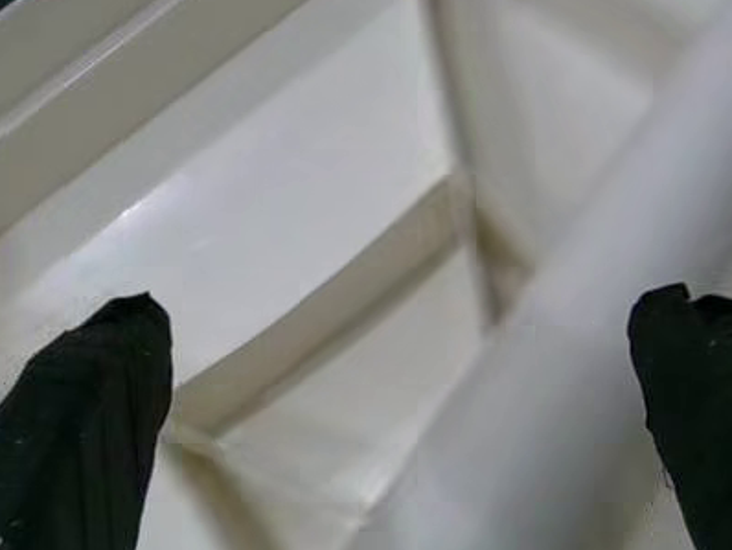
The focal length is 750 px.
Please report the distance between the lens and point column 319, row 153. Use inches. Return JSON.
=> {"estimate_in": 8.8}
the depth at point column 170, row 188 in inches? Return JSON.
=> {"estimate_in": 9.1}
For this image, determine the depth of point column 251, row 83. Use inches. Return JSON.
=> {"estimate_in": 9.2}
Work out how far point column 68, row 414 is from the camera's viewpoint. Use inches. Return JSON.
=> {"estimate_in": 2.8}
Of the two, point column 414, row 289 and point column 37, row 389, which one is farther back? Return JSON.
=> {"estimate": "point column 414, row 289"}
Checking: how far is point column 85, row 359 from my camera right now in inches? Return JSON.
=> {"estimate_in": 3.2}
